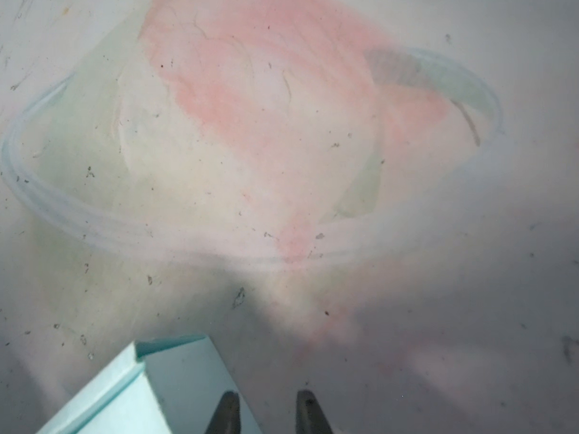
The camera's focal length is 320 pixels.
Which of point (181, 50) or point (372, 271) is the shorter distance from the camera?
point (372, 271)
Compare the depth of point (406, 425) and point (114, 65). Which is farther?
point (114, 65)
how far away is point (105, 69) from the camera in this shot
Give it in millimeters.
184
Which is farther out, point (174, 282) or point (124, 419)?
point (174, 282)
